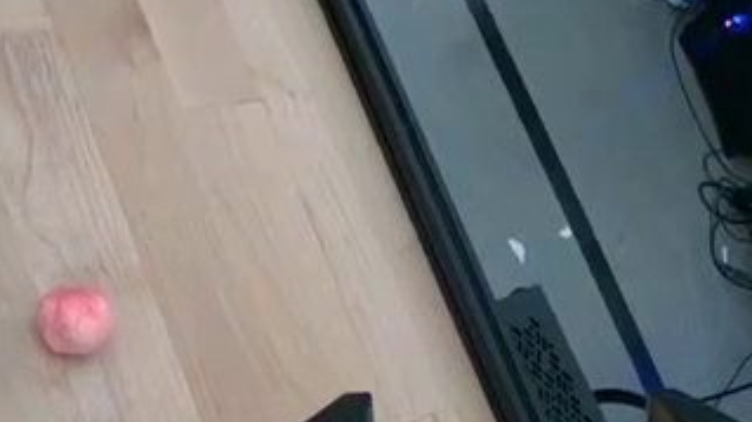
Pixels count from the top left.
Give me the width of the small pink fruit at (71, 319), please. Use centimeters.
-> 3.0 cm
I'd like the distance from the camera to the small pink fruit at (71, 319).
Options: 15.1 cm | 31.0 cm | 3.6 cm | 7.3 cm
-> 31.0 cm
